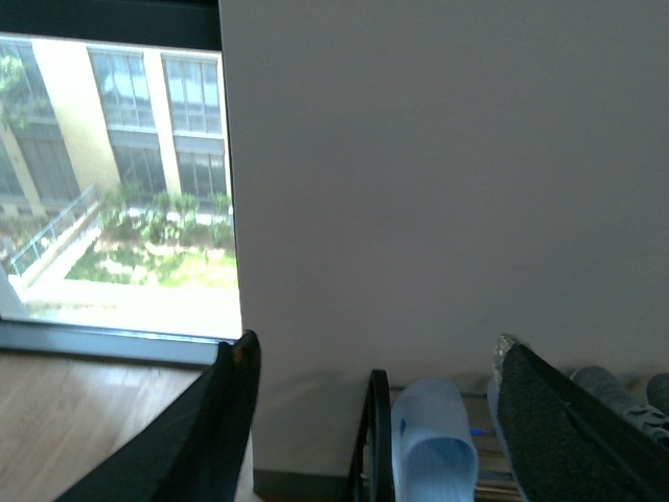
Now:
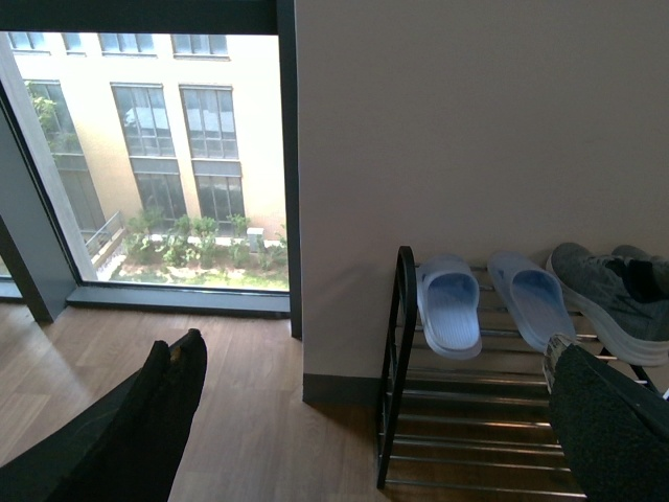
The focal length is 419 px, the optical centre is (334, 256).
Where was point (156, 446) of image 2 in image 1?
on the gripper
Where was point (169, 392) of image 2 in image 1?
on the gripper
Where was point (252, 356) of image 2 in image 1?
hidden
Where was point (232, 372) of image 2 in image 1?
hidden
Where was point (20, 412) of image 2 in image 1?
out of view
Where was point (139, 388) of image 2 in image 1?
on the gripper
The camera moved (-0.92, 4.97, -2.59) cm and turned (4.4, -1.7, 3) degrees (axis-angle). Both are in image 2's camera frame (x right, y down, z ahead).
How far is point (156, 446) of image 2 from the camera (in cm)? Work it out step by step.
Match in image 1: it moves with the camera, so can't triangulate
Depth ~ 7.7 cm
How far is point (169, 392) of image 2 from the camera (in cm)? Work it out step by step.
Match in image 1: it moves with the camera, so can't triangulate
Depth ~ 8.0 cm
